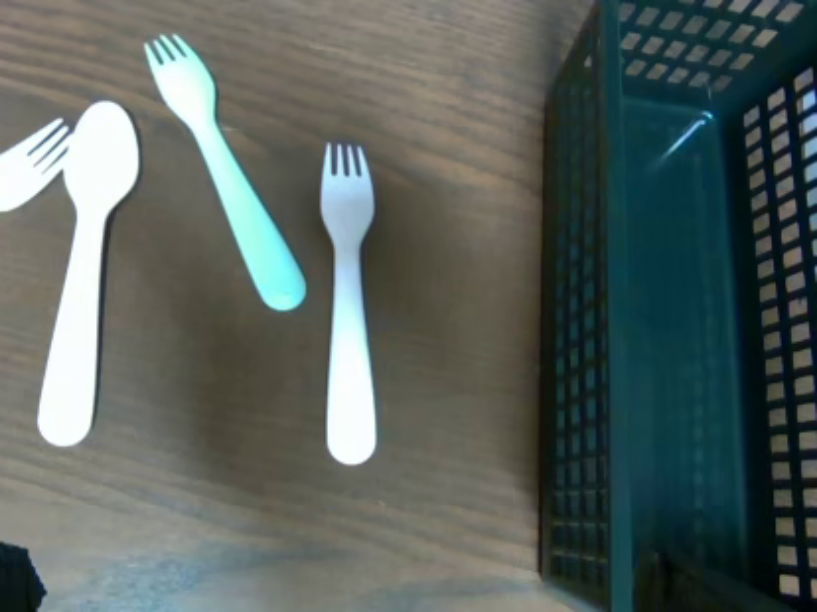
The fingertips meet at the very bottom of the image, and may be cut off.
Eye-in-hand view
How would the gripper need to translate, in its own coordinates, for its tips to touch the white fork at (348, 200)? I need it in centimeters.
Right: 1 cm, then up: 0 cm, then forward: 25 cm
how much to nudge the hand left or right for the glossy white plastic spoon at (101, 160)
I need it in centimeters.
Left: 11 cm
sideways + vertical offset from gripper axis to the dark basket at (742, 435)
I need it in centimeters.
Right: 20 cm, then down: 10 cm
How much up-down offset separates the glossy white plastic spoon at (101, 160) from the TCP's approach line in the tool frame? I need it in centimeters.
Up: 2 cm
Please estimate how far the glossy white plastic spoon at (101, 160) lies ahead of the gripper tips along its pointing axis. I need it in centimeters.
24 cm
